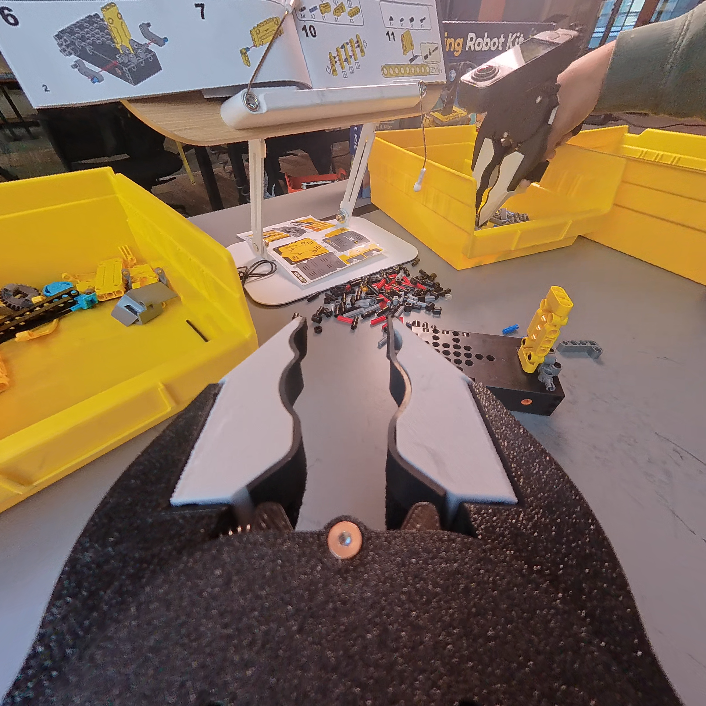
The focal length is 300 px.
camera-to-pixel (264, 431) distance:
7.8cm
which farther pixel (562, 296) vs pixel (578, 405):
pixel (578, 405)
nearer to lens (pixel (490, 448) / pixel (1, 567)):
pixel (490, 448)
